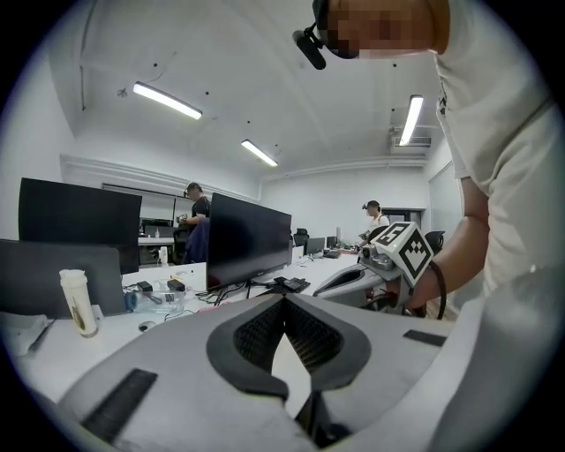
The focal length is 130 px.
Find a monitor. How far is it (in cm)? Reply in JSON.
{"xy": [250, 244], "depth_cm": 62.2}
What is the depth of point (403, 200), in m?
2.66
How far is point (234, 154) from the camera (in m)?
3.57
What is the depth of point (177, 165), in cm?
252.2
